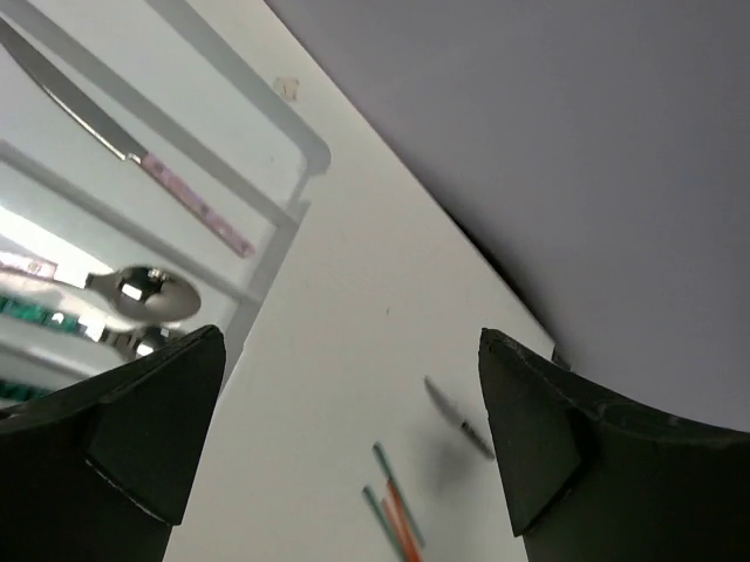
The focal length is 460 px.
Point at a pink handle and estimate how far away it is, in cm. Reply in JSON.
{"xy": [152, 164], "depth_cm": 34.4}
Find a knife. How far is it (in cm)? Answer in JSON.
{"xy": [59, 87], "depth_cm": 30.1}
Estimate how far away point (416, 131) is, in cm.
51.7
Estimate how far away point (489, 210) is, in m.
0.606
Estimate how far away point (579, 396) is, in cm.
8.8
